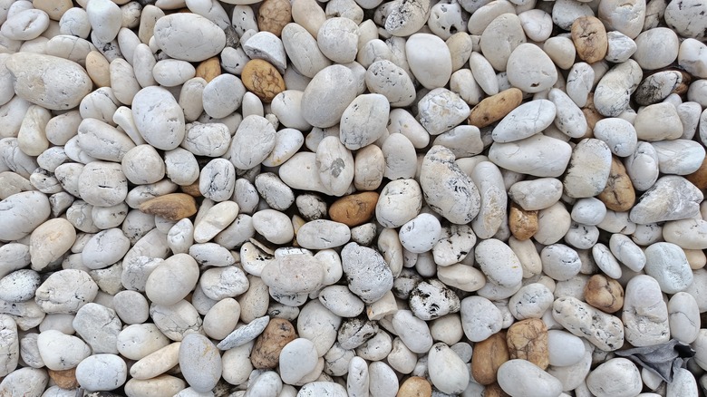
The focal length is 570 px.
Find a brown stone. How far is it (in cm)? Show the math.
Position in the image: (170, 206)
Endpoints: (140, 207), (196, 206)
Apparent size = √((196 - 140)² + (207 - 206)²) = 56 px
True size ≈ 3.9 cm
Depth = focal length · true size / apparent size = 570 · 3.9 / 56 = 39.7 cm
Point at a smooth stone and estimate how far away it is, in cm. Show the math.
Position in the image: (50, 80)
Endpoints: (5, 65), (88, 92)
Apparent size = √((88 - 5)² + (92 - 65)²) = 87 px
True size ≈ 6.2 cm
Depth = focal length · true size / apparent size = 570 · 6.2 / 87 = 40.6 cm
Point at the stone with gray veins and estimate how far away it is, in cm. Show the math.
Position in the image: (448, 187)
Endpoints: (428, 151), (469, 221)
Apparent size = √((469 - 428)² + (221 - 151)²) = 81 px
True size ≈ 5.5 cm
Depth = focal length · true size / apparent size = 570 · 5.5 / 81 = 38.7 cm
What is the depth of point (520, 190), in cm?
39.3
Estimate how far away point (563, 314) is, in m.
0.39
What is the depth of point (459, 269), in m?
0.39
